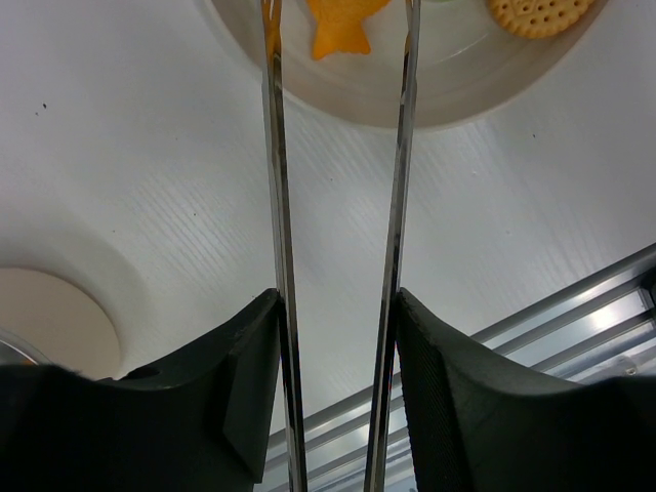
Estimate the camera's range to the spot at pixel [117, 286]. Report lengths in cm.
26.1 cm
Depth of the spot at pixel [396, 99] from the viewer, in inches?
8.2 in
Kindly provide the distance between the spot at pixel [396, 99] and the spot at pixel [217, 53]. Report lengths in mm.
95 mm
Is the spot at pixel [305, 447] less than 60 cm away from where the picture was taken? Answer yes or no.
yes
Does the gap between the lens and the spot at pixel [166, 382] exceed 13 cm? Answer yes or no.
no
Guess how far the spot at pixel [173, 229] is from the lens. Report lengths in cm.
24.5 cm
